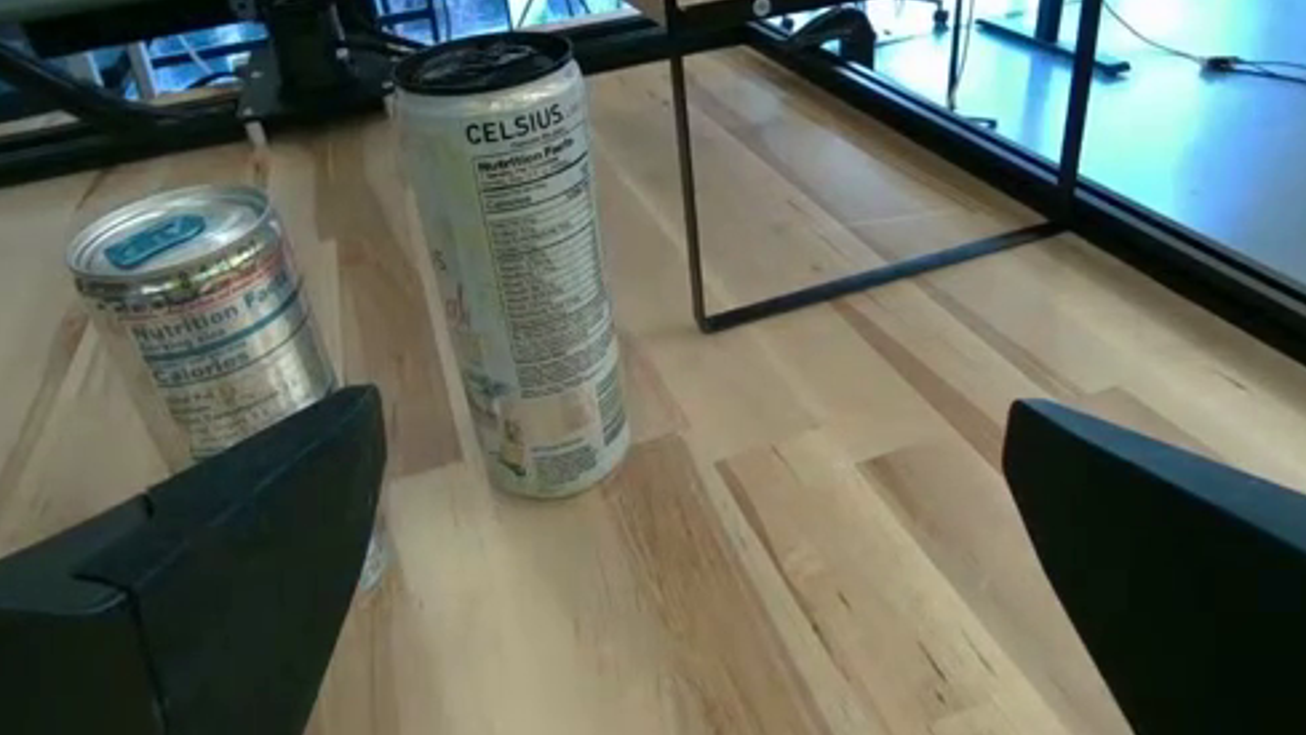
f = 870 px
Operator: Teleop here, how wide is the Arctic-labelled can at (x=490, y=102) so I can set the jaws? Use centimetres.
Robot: 5.2 centimetres
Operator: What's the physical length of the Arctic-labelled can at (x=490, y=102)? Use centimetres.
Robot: 15.8 centimetres
